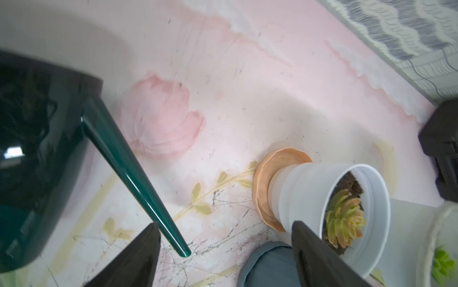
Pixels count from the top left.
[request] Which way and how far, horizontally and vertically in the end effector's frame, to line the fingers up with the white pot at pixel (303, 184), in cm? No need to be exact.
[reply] right by 10cm, then down by 5cm
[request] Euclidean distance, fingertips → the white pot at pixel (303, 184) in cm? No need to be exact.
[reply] 14cm
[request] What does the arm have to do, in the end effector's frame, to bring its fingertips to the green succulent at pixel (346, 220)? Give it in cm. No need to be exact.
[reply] right by 14cm, then down by 7cm, then forward by 6cm
